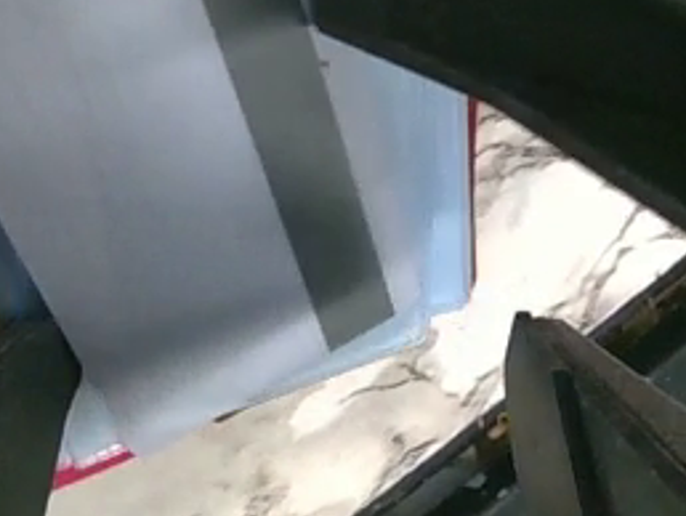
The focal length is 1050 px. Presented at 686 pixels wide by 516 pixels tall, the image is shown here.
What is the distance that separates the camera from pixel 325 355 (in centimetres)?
17.7

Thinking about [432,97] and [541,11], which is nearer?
[541,11]

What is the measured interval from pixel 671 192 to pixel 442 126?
0.069 metres

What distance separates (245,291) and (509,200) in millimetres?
67

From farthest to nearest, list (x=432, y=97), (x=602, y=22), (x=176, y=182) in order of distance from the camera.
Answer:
(x=432, y=97) → (x=176, y=182) → (x=602, y=22)

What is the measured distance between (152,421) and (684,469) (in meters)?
0.091

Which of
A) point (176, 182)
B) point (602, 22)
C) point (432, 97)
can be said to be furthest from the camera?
point (432, 97)

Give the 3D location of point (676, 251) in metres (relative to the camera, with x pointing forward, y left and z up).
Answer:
(0.245, -0.078, 0.002)

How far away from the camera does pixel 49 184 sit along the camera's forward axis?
0.135m

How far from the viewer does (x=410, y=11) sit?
125mm

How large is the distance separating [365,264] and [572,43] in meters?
0.066

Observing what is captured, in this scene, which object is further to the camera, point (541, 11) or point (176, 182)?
point (176, 182)

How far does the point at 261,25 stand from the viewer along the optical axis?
0.142 meters

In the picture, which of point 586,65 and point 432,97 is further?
point 432,97

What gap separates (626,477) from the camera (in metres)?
0.098

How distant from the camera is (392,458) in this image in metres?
0.216

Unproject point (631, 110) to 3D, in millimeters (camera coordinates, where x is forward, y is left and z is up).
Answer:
(116, -32, 17)

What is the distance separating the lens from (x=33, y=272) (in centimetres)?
13.9

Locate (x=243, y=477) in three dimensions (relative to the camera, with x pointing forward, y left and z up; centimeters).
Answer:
(19.3, 1.8, -4.0)

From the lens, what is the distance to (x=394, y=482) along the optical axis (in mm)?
220

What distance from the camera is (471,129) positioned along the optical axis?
18.6 centimetres
